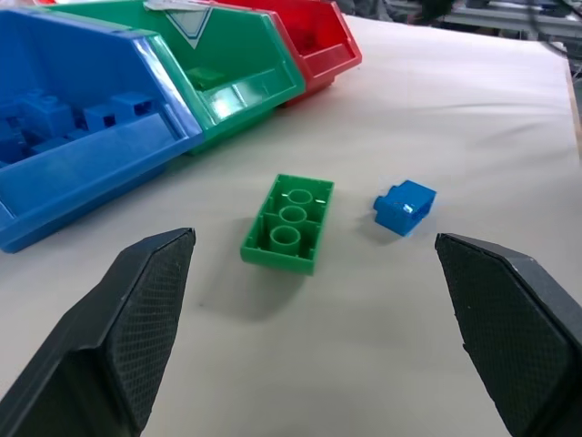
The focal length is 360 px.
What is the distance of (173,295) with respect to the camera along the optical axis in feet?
0.277

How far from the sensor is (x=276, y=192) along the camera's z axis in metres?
0.184

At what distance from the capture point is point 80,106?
24.0cm

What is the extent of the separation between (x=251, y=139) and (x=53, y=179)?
0.477 ft

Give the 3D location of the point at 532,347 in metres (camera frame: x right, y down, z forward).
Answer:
(0.044, 0.023, 0.064)

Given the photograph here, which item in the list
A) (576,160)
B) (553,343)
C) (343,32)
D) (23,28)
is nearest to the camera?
(553,343)

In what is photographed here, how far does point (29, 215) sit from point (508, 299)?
169mm

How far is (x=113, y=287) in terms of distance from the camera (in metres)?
0.066

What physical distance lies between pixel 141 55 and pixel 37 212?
0.102 meters

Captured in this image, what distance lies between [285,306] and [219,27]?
0.849ft

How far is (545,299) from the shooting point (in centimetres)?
6.5

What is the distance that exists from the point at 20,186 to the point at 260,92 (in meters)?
0.161

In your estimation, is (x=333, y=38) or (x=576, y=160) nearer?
(x=576, y=160)

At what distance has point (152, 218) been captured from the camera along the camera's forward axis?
0.195 metres

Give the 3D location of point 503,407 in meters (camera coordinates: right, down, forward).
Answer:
(0.043, 0.038, 0.071)

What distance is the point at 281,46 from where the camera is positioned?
285mm

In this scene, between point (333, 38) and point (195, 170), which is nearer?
point (195, 170)

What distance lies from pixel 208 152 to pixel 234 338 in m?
0.153

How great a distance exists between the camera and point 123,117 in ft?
0.662

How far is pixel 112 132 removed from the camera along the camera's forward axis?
0.178 metres

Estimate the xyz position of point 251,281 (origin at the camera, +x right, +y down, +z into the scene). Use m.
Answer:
(-0.018, 0.028, 0.162)

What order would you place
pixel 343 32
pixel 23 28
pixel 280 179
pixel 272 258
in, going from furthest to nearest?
pixel 343 32 → pixel 23 28 → pixel 280 179 → pixel 272 258
